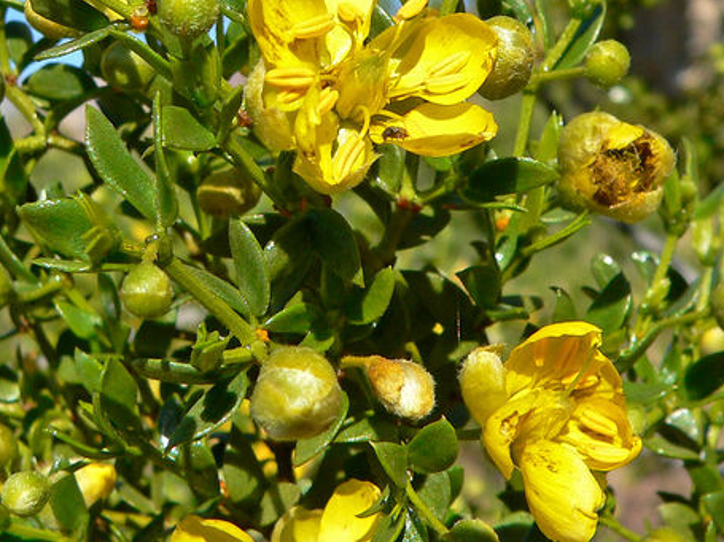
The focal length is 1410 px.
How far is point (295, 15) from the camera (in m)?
0.126
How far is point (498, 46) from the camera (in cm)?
13.1
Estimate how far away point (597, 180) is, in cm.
13.5
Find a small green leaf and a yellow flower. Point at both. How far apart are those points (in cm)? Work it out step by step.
Small green leaf: at (120, 164), depth ≈ 12.3 cm
Yellow flower: at (358, 70), depth ≈ 12.6 cm
Difference in the image plane ≈ 2.3 cm
Depth difference = 12.6 - 12.3 = 0.3 cm
Straight-line distance = sqrt(difference in the image plane^2 + depth difference^2) = sqrt(2.3^2 + 0.3^2) = 2.3 cm
